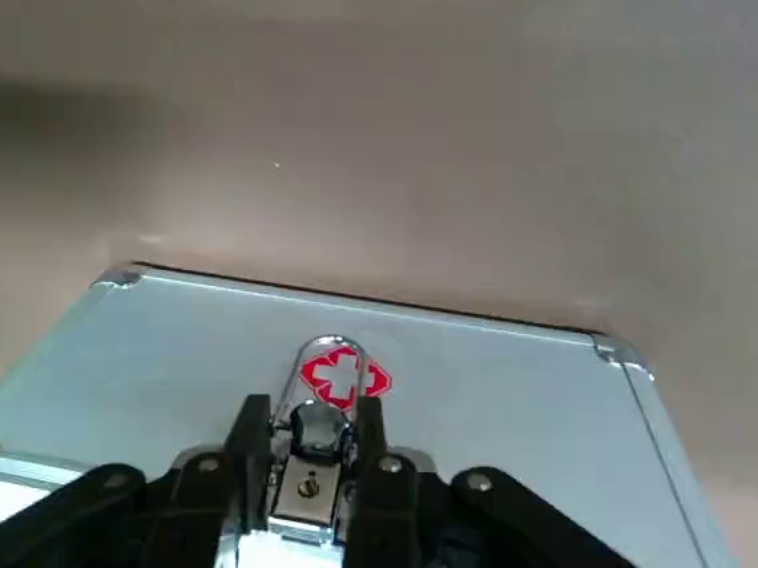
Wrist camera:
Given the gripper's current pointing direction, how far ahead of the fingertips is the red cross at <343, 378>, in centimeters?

About 3.3 centimeters.

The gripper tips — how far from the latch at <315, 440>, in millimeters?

About 8 millimeters.

